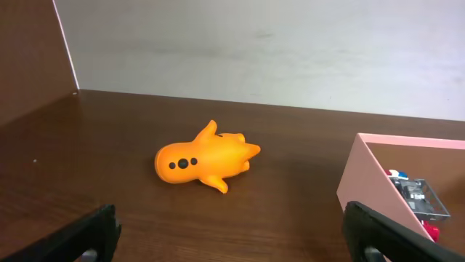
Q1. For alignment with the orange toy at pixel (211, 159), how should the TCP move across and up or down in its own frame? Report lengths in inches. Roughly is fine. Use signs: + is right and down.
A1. [-1, 4]

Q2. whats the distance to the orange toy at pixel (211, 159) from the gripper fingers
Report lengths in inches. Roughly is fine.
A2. 9

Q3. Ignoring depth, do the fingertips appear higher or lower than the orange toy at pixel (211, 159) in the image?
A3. lower

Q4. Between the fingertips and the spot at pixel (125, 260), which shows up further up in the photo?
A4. the fingertips

